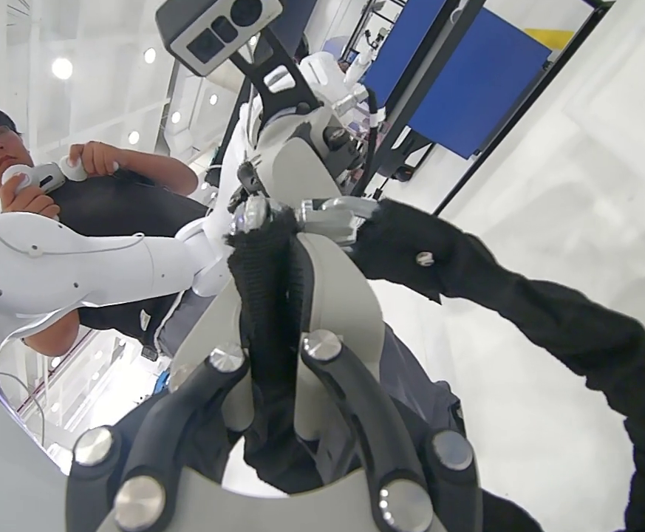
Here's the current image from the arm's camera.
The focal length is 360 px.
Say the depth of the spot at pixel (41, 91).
3.59 metres
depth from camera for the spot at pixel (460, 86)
1.75 metres
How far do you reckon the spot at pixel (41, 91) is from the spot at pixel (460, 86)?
4.41 metres
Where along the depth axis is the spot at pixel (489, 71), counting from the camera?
1.71 metres
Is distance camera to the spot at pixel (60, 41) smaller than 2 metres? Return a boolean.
false
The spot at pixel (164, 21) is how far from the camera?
0.18 metres
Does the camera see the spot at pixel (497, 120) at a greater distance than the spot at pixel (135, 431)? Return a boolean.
true
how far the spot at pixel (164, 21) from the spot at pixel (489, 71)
1.95 metres
